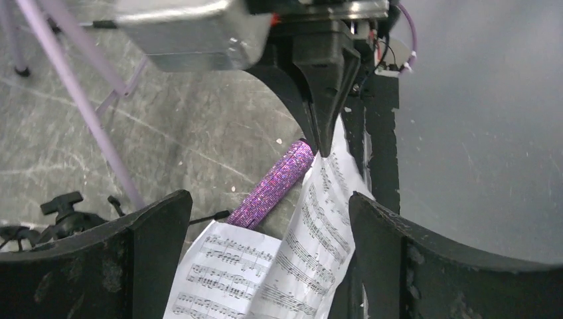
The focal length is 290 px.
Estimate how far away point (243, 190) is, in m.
0.44
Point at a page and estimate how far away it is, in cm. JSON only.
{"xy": [224, 267], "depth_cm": 38.0}
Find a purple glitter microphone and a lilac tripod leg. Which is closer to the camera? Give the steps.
Purple glitter microphone: pixel (290, 169), depth ≈ 41.2 cm
Lilac tripod leg: pixel (116, 165), depth ≈ 35.2 cm
Compare the depths: 35.2 < 41.2
Answer: lilac tripod leg
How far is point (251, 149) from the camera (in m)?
0.46
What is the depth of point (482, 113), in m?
0.50
